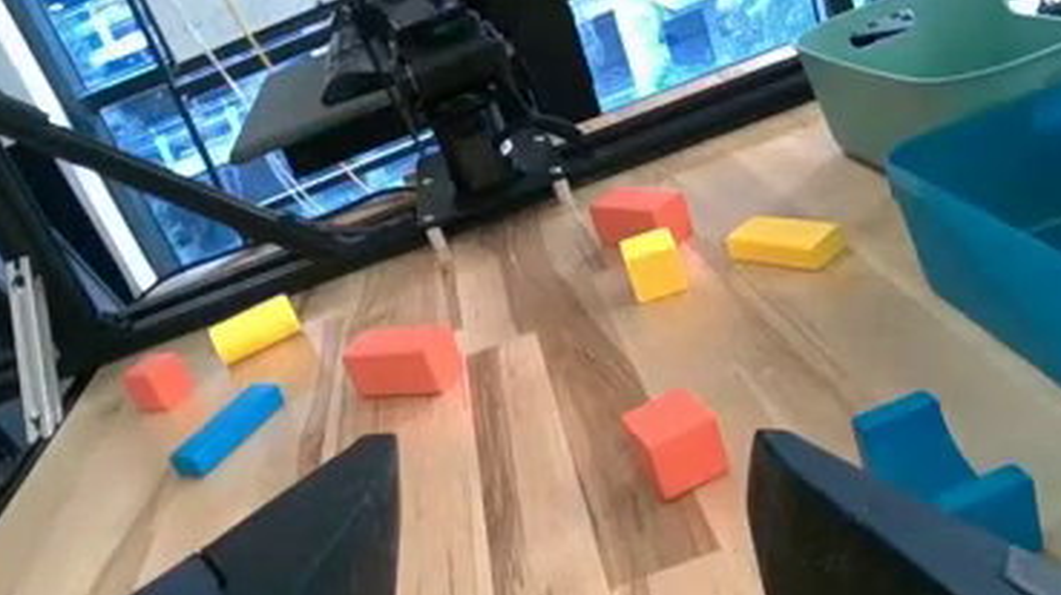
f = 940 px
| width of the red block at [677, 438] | 35 mm |
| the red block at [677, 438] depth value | 370 mm |
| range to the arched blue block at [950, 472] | 322 mm |
